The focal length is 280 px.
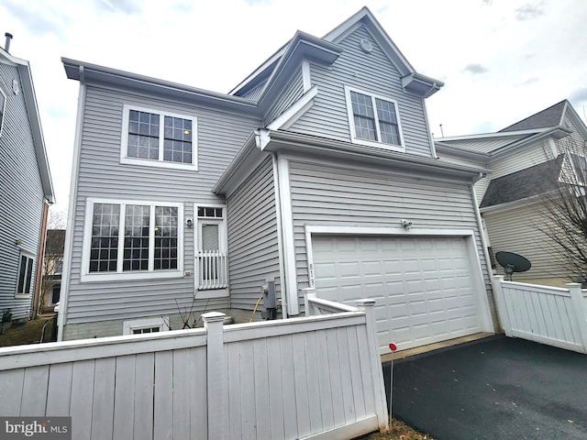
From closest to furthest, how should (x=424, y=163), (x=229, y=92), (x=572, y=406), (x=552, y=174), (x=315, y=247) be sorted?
1. (x=572, y=406)
2. (x=315, y=247)
3. (x=424, y=163)
4. (x=552, y=174)
5. (x=229, y=92)

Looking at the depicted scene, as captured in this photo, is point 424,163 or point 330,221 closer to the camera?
point 330,221

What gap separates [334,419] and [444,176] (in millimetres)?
6066

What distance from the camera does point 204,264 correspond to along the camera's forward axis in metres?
7.00

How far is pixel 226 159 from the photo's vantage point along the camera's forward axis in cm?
812

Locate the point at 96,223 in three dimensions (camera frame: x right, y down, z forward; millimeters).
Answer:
(-4459, 73, 6414)

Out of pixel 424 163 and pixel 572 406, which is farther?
pixel 424 163

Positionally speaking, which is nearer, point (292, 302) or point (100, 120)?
point (292, 302)

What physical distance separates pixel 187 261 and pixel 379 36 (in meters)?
8.12

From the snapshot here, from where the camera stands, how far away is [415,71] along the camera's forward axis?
27.2 ft

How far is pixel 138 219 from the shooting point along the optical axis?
6.80 metres

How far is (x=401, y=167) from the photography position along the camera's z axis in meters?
6.21

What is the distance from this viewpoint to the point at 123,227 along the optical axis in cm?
661

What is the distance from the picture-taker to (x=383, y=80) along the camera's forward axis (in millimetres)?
7969

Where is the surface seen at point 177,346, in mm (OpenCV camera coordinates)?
(-928, 1009, 2264)

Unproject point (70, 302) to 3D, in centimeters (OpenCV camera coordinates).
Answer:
(-461, 169, 584)

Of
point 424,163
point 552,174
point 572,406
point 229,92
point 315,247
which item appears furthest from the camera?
point 229,92

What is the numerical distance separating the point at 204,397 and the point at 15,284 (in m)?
13.1

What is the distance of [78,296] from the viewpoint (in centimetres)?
592

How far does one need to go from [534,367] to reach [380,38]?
8.42 meters

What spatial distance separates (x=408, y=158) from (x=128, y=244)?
6.58m

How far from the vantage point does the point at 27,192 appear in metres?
11.4

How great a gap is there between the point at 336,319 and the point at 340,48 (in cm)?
650
